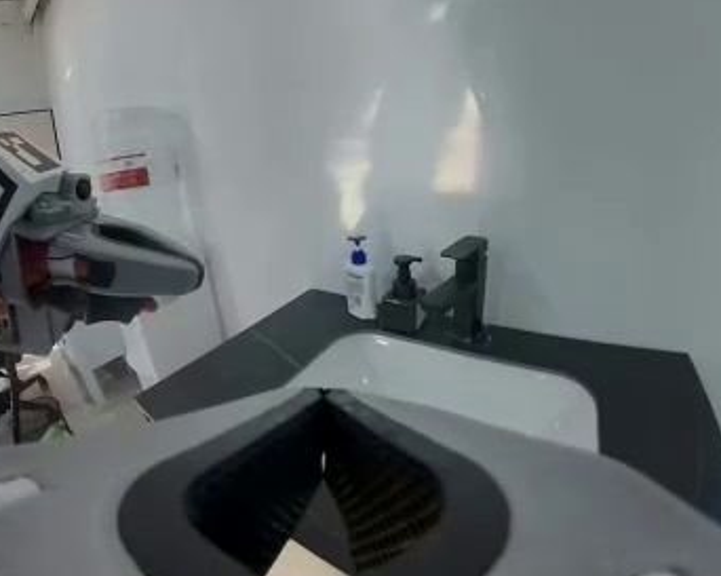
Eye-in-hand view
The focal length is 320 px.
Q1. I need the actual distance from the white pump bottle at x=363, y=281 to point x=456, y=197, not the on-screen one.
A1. Around 23.1 centimeters.

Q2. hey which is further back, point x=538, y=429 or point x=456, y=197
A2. Point x=456, y=197.

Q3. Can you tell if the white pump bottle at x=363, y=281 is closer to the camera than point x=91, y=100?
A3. Yep.

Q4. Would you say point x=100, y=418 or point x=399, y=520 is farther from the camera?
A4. Point x=100, y=418.

